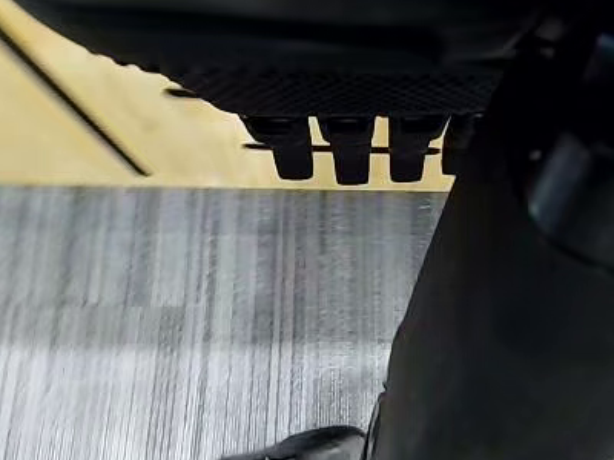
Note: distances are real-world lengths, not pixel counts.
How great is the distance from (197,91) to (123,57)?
0.046 feet

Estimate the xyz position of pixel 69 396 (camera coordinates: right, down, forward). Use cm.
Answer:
(-28.8, 20.7, 62.3)

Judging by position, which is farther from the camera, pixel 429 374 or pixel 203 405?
pixel 203 405

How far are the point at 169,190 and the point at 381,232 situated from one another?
30.2 cm

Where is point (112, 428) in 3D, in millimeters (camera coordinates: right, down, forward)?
(-233, 245, 607)

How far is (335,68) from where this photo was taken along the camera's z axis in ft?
0.207

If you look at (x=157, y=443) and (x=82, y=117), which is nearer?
(x=82, y=117)

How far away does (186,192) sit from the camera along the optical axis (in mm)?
685

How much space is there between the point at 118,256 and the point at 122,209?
67mm

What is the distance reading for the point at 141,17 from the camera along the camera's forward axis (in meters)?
0.056

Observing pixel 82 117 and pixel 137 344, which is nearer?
pixel 82 117

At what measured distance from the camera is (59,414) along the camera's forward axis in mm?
618

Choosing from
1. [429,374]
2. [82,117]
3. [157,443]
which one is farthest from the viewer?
[157,443]

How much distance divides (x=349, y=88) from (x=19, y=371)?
697 millimetres

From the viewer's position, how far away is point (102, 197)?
0.691 metres

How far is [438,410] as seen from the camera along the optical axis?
6.0 centimetres

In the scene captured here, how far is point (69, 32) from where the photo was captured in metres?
0.063

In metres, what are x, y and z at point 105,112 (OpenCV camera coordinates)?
(-0.164, -0.096, 0.417)

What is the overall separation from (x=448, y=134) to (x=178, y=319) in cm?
56.7

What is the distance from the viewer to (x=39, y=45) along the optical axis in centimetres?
32.7

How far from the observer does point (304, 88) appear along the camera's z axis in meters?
0.075

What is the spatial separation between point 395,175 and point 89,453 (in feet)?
1.979

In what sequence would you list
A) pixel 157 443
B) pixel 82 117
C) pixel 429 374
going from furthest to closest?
1. pixel 157 443
2. pixel 82 117
3. pixel 429 374
